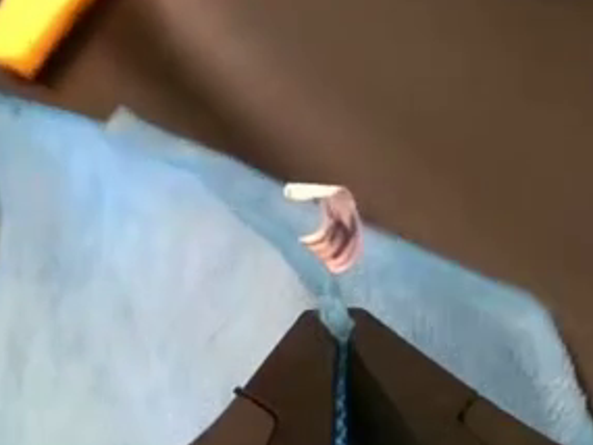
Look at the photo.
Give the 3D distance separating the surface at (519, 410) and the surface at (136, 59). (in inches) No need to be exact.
Approximately 12 inches
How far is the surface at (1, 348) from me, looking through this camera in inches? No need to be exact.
Approximately 13 inches
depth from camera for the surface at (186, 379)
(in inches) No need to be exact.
Approximately 10 inches
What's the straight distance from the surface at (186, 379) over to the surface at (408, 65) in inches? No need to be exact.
Approximately 6 inches
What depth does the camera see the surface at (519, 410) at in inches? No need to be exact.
Approximately 7 inches
